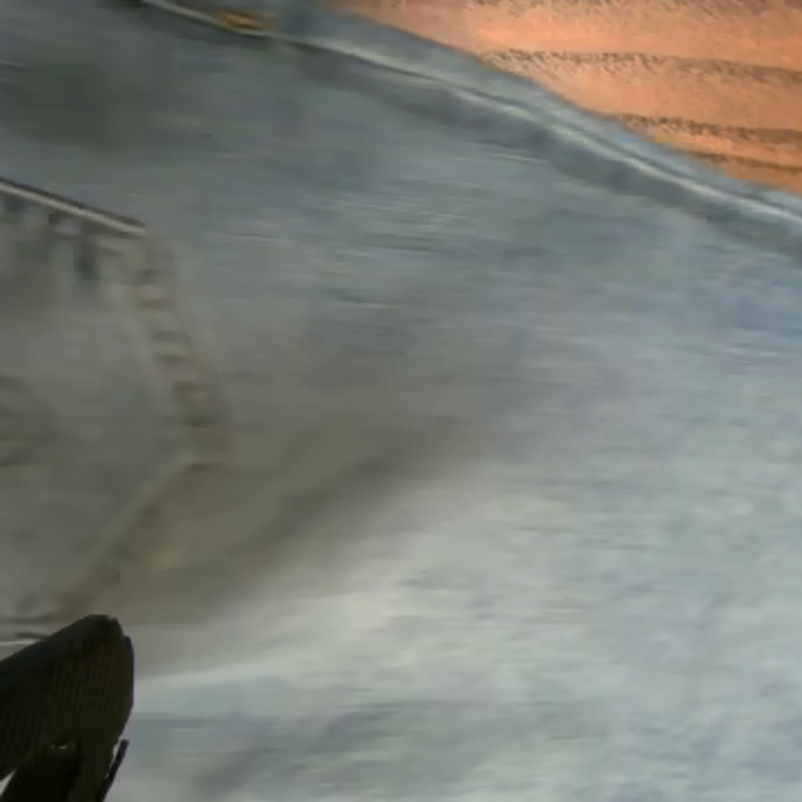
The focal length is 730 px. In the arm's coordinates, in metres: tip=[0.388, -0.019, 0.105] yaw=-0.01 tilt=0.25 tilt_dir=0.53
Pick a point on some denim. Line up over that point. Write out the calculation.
Denim: pixel (306, 359)
Where the gripper would land: (387, 394)
Offset right in the picture: about -0.022 m
Offset up in the picture: about 0.011 m
Picture right, in the arm's axes = (cos(yaw), sin(yaw)) = (cos(-0.01), sin(-0.01)) = (1.000, -0.010)
Picture up, in the arm's axes = (-sin(yaw), cos(yaw)) = (0.010, 1.000)
Move = offset right * picture right + offset up * picture up = -0.022 * (1.000, -0.010) + 0.011 * (0.010, 1.000) = (-0.022, 0.011) m
Goal = tip + move = (0.388, -0.019) + (-0.022, 0.011) = (0.366, -0.008) m
Length of the move = sqrt((-0.022)^2 + 0.011^2) = 0.025 m
Lined up to begin with (within 0.02 m)? 0.025 >= 0.02, so no
